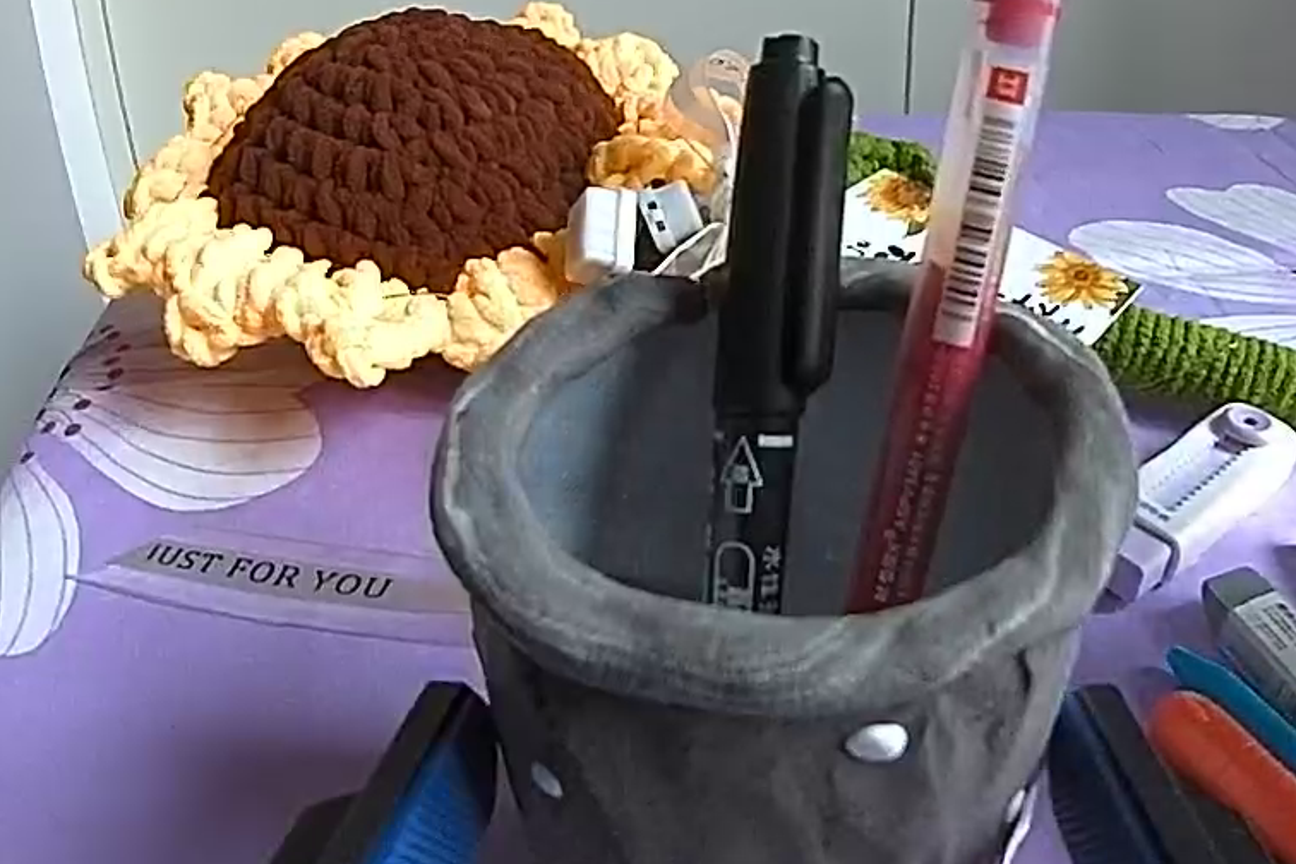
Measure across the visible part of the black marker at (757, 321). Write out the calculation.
Actual span ~ 1.2 cm
Edge pixels: (717, 317), (829, 329)
Span in the image = sqrt((829 - 717)**2 + (329 - 317)**2) = 113 px
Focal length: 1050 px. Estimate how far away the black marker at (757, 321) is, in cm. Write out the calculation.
Distance from the camera = focal length * actual span / span in the image = 1050 * 1.2 / 113 = 11.2 cm
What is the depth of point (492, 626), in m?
0.088
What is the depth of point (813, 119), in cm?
10.5
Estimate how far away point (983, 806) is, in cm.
9.7
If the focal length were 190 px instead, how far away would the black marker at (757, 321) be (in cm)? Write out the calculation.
Distance from the camera = focal length * actual span / span in the image = 190 * 1.2 / 113 = 2.0 cm
